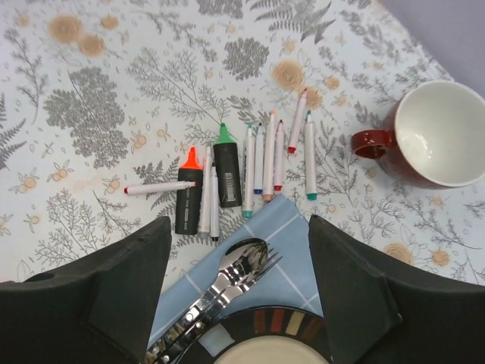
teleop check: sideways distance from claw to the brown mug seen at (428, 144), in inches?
right 8.6in

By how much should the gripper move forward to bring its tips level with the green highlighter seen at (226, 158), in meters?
~0.159m

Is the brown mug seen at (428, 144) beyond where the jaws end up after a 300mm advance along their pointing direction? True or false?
false

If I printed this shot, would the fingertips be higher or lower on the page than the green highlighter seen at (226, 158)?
lower

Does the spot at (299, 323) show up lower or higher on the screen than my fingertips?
lower

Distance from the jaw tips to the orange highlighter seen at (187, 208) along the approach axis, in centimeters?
~10.9cm

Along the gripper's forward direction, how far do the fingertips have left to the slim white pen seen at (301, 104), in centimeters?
~23.1cm

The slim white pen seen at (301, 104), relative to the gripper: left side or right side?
right

